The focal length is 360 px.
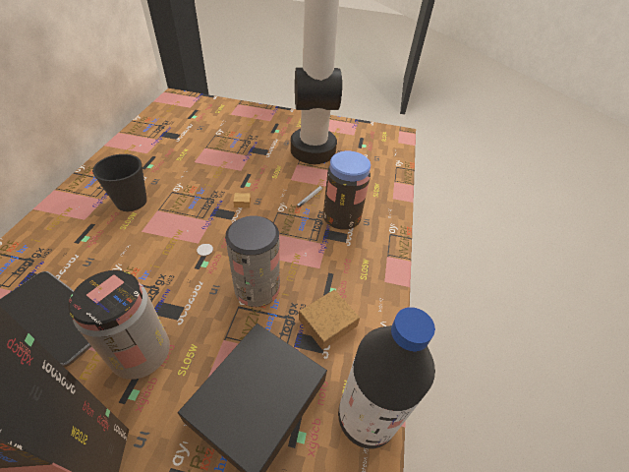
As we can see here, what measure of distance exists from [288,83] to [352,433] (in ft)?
8.867

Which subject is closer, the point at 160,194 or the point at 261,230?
the point at 261,230

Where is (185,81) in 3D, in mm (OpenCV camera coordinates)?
(-659, -789, 1855)

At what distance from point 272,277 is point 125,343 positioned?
0.184 m

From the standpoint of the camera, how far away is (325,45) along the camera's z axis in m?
0.616

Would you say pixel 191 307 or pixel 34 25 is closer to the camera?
pixel 191 307

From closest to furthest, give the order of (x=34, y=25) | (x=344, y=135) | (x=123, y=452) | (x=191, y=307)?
(x=123, y=452), (x=191, y=307), (x=34, y=25), (x=344, y=135)

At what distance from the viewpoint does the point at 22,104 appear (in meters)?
0.589

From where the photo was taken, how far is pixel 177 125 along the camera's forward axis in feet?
2.709

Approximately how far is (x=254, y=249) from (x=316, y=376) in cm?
16.4

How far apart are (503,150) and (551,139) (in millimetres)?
424

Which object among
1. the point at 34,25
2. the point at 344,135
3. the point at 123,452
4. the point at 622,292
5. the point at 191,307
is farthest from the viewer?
the point at 622,292

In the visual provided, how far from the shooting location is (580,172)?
84.61 inches

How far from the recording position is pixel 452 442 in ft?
3.642

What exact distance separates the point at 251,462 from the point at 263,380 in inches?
3.19

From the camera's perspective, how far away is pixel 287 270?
22.17 inches

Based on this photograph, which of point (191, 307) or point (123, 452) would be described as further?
point (191, 307)

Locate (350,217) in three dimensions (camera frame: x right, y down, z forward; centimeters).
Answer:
(6.0, -3.0, 60.4)

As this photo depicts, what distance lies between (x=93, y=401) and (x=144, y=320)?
85mm

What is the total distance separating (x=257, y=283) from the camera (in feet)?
1.547

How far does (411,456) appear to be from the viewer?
1078 millimetres

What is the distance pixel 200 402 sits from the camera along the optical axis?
1.283 feet

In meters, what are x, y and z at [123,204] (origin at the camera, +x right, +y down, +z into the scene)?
(-0.322, -0.054, 0.612)
